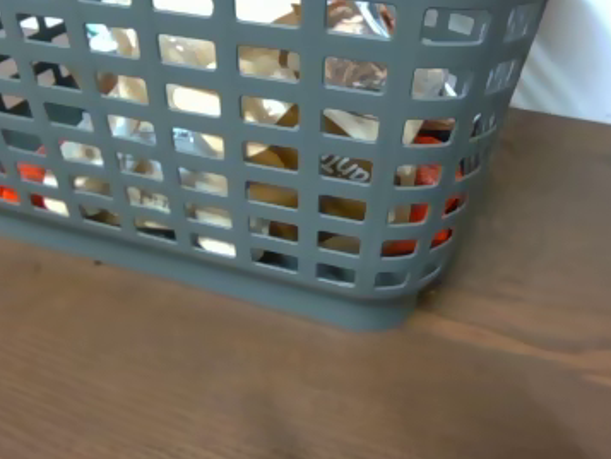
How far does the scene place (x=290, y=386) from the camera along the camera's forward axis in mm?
297

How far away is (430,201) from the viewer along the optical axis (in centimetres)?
25.2

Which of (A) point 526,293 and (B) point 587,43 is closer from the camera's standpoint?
(A) point 526,293

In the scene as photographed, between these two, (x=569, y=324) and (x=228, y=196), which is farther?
(x=569, y=324)

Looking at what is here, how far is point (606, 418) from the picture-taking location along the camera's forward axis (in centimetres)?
28.9

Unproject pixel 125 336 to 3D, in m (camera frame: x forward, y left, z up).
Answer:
(0.318, 0.102, -0.061)

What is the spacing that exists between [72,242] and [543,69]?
46.6 cm

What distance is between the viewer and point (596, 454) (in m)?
0.273

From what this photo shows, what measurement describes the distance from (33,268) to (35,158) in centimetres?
9.1

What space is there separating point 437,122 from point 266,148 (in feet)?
0.254

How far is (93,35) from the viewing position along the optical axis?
0.243m

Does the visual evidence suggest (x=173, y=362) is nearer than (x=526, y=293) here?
Yes

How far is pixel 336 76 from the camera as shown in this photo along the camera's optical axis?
0.223 meters

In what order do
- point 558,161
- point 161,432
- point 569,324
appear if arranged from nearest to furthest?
point 161,432
point 569,324
point 558,161

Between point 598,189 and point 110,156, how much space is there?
386mm

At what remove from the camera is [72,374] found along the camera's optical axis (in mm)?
297

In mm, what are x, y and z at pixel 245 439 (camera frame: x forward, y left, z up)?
(272, 29, -101)

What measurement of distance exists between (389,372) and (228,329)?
0.094m

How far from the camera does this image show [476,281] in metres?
0.367

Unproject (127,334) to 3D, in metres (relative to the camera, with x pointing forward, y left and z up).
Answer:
(0.319, 0.102, -0.060)

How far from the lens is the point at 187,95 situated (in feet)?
0.810

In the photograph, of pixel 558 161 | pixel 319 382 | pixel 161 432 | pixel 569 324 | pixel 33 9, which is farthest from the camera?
pixel 558 161

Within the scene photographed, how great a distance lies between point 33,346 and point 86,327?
2.9 cm
